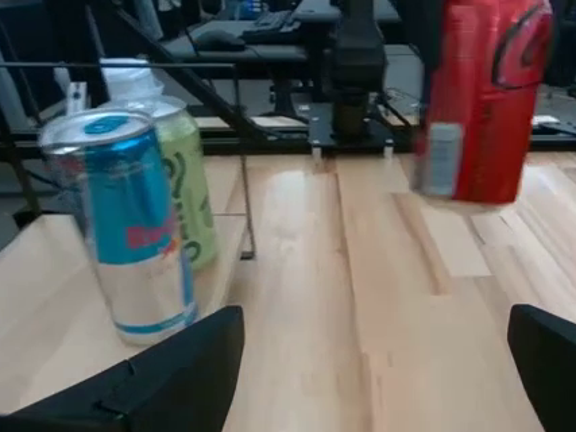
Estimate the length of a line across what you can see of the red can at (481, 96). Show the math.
True size: about 5.5 cm
Opposite edges: (432, 87), (533, 107)
Size in the image = sqrt((533 - 432)^2 + (107 - 87)^2) = 103 px
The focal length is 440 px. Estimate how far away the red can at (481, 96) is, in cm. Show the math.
Depth = focal length * true size / size in the image = 440 * 5.5 / 103 = 23.5 cm
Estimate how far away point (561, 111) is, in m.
3.547
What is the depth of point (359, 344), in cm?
33.8
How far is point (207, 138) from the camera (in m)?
0.671
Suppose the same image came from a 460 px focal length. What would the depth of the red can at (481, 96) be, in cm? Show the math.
Depth = focal length * true size / size in the image = 460 * 5.5 / 103 = 24.6 cm
